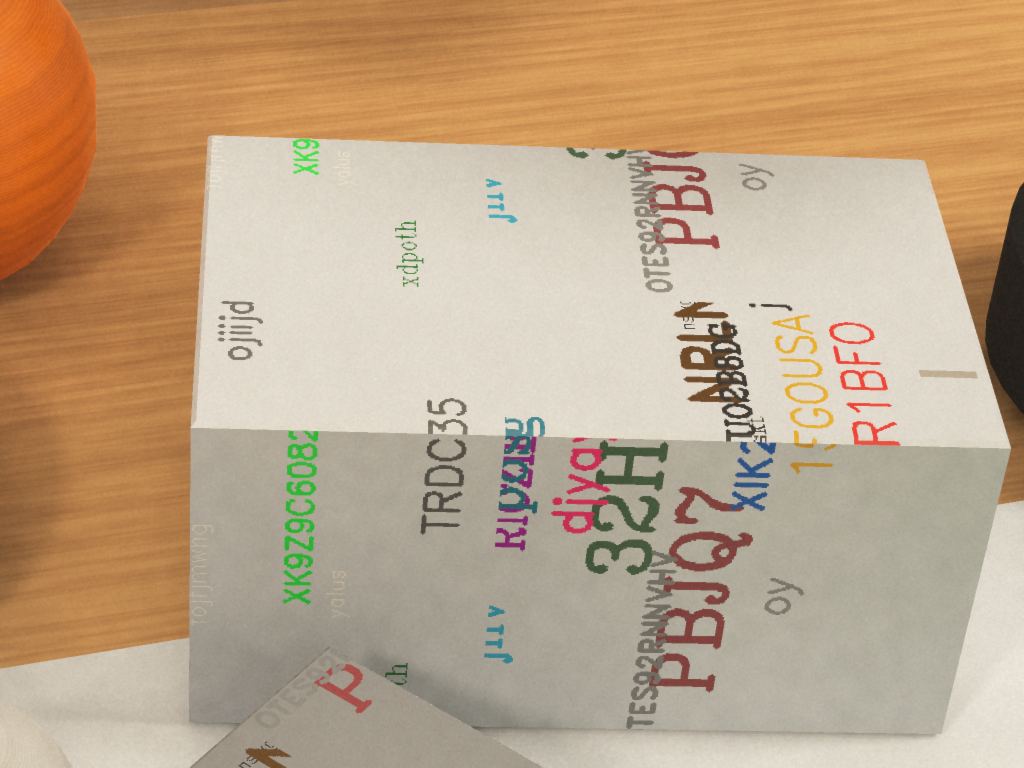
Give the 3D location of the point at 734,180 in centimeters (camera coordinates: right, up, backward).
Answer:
(3.9, 3.5, -48.1)

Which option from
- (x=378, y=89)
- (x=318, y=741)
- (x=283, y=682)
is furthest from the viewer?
(x=378, y=89)

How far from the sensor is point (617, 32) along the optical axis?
2.114ft

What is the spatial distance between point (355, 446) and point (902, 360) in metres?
0.090

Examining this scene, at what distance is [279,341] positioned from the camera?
1.430 feet

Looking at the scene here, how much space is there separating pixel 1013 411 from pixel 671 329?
122 mm

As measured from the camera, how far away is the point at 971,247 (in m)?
0.587

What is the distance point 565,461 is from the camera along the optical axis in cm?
42.7

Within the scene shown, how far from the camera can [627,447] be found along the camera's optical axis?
0.426 meters

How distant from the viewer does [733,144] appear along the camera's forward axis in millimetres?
611

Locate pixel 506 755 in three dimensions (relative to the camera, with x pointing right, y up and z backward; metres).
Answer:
(-0.001, -0.056, -0.417)

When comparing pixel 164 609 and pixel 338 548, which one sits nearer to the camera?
pixel 338 548

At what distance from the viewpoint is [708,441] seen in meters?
0.426

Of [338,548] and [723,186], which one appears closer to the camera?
[338,548]

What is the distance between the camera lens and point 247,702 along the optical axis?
1.496 feet

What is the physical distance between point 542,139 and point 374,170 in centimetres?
13.6

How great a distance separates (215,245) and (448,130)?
0.522ft
